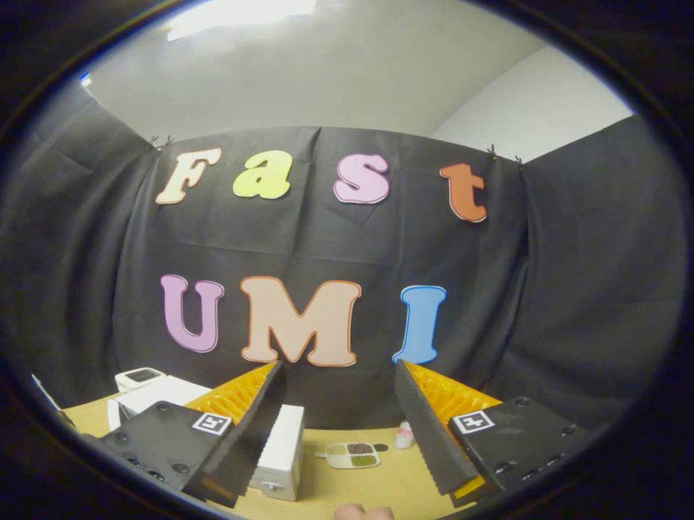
What is the distance between the camera and the surface at (x=333, y=414), in inches? Number only. -> 26.1
Range to the small bottle located at (x=405, y=435), in inches? Number only. -> 20.2
Estimate the distance that separates the surface at (x=196, y=233) and the small bottle located at (x=405, y=435). Answer in inches. Number only. -> 42.0
